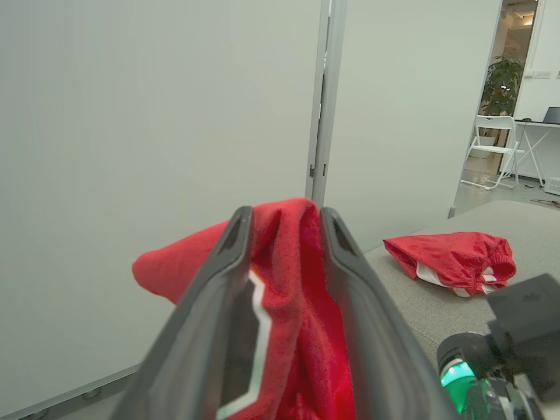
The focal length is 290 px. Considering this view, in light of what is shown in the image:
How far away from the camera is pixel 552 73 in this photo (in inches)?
123.13

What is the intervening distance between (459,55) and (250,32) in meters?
0.916

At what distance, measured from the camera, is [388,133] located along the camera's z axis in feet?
3.055

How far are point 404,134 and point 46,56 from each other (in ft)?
3.219

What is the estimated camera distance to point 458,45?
101.3cm

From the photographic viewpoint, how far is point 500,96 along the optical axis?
12.094 ft

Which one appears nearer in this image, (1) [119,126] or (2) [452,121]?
(1) [119,126]

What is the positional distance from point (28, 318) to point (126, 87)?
1.412 feet

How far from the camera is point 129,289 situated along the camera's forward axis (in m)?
0.568

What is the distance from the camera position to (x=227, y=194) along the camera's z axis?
0.641 m

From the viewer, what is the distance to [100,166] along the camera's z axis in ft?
1.538

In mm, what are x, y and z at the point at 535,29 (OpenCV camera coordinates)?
(3074, -2171, 3194)

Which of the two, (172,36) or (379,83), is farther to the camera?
(379,83)

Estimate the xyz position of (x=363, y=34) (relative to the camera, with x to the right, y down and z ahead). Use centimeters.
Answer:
(22.2, -46.3, 72.8)

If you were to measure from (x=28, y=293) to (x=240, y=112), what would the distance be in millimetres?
505

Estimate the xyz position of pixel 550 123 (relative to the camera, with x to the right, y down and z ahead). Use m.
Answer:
(3.082, -0.978, 3.099)

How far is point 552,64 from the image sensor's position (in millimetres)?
3108

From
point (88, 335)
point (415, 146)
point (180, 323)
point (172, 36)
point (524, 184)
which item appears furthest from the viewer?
point (524, 184)

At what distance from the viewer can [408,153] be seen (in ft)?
3.411

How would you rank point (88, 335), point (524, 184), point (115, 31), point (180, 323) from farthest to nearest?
point (524, 184), point (88, 335), point (115, 31), point (180, 323)

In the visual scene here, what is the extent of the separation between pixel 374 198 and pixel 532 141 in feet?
12.130

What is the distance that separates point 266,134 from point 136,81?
287 mm

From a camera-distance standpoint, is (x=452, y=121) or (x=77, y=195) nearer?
(x=77, y=195)
